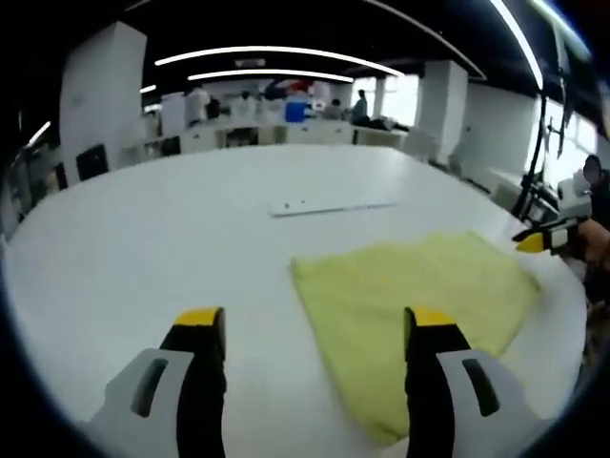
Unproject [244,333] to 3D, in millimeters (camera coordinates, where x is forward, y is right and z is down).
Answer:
(157, -62, 97)

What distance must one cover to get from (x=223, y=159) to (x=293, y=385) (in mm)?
680

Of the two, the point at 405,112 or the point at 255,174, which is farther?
the point at 405,112

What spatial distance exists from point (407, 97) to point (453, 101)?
153.1 centimetres

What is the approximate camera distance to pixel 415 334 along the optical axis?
7.9 centimetres

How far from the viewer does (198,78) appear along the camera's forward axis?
387.5cm

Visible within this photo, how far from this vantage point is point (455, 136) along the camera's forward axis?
10.163ft

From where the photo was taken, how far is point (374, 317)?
17.5 cm

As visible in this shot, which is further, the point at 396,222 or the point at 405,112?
the point at 405,112

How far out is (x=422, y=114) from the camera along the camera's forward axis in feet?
11.182

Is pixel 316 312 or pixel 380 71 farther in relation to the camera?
pixel 380 71

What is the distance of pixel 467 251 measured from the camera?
0.870 feet

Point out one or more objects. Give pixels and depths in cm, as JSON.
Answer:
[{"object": "thin white template", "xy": [329, 204], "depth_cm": 37.2}, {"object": "yellow garment", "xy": [414, 285], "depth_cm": 20.9}, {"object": "white table", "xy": [143, 238], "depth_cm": 25.2}]

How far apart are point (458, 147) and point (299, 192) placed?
177.76 inches

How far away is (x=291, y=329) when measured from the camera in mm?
167

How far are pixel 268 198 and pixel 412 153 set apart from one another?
2430mm

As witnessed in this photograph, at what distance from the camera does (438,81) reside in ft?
8.688

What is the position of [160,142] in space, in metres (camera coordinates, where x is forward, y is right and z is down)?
(1.665, -1.717, -0.934)
